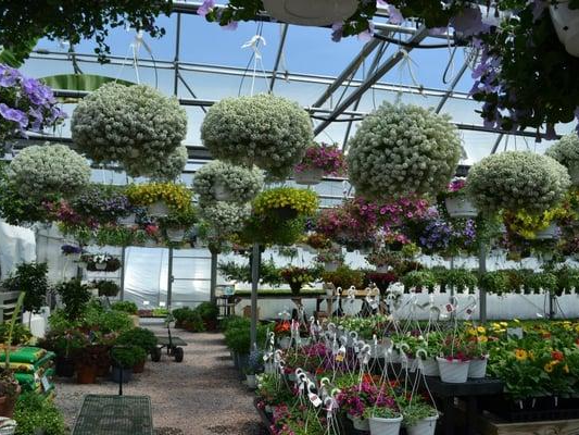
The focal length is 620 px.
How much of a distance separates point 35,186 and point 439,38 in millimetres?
4288

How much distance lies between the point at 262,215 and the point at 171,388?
2.48 meters

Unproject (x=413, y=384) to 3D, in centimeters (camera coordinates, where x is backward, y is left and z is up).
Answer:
(-407, -81, -109)

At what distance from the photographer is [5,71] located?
2.53 metres

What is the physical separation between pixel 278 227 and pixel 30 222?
136 inches

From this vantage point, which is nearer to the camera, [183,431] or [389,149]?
[389,149]

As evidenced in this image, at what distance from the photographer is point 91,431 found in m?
3.81

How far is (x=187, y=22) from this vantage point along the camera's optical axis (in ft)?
23.7

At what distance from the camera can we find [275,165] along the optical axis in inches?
136

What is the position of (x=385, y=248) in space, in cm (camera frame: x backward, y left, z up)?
(-1050, -162, -52)

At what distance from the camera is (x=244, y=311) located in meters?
13.0

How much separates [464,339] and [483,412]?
0.47 meters

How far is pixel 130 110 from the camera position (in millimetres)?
3126

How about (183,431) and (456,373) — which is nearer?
(456,373)

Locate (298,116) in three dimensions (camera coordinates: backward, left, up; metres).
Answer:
(-3.43, -0.05, 0.56)

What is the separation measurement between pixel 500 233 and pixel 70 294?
21.1ft

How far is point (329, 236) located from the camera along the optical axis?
28.2 ft

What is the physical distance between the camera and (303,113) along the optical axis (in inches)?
137

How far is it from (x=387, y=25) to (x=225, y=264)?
11702 mm

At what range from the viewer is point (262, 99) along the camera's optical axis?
339 centimetres

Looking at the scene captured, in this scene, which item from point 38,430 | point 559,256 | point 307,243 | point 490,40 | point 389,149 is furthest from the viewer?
point 559,256

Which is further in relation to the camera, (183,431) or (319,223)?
(319,223)

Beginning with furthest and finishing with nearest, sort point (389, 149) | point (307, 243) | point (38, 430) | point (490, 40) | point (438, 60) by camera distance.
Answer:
point (307, 243) → point (438, 60) → point (38, 430) → point (389, 149) → point (490, 40)
